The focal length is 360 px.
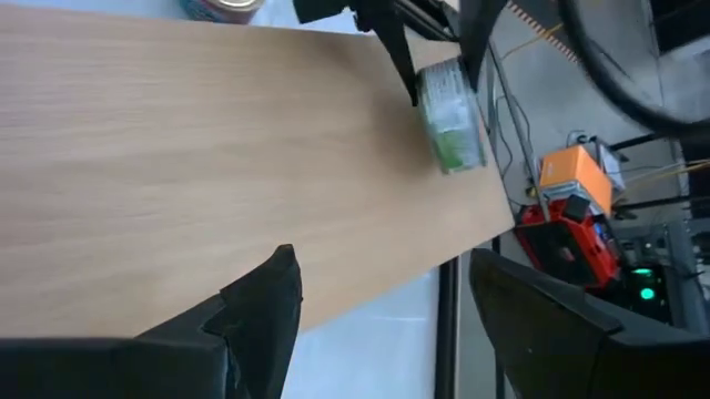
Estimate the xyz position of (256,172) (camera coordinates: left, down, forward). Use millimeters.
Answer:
(64, -18, 219)

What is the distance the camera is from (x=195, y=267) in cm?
18.6

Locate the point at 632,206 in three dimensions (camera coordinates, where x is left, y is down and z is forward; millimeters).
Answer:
(-2130, 35, 2779)

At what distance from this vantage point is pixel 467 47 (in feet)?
0.84

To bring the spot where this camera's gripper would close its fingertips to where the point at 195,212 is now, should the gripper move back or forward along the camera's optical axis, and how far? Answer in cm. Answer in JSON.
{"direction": "forward", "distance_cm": 8.4}

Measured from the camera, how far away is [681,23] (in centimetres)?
420.1

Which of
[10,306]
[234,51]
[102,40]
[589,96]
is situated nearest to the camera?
[10,306]

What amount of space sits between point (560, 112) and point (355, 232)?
308.1 centimetres

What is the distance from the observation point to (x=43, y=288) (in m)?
0.15

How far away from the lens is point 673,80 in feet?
13.73

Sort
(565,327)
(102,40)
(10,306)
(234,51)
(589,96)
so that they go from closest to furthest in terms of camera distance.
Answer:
(565,327) < (10,306) < (102,40) < (234,51) < (589,96)

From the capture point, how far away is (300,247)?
0.22 m

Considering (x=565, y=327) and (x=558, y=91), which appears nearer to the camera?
(x=565, y=327)

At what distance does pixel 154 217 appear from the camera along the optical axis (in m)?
0.18

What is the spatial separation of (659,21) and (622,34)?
0.94m

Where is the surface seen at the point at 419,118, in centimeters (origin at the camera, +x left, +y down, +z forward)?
(-5.2, -7.5, 31.7)

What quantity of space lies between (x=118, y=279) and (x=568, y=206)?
2161mm

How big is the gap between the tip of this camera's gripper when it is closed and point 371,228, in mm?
150

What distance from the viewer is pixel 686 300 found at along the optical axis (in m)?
1.97

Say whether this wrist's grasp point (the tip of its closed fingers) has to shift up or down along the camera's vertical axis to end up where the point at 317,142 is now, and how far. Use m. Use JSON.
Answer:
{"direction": "up", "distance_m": 0.060}

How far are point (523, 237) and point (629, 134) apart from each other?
7.806ft

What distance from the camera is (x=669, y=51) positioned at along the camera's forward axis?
4291mm

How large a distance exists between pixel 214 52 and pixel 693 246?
9.313ft

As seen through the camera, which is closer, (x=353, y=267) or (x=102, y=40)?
(x=102, y=40)

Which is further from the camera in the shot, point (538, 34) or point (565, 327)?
point (538, 34)

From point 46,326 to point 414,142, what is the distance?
26.0cm

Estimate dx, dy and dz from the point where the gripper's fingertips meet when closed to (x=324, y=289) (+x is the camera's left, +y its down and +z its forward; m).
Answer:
(0.034, 0.037, 0.117)
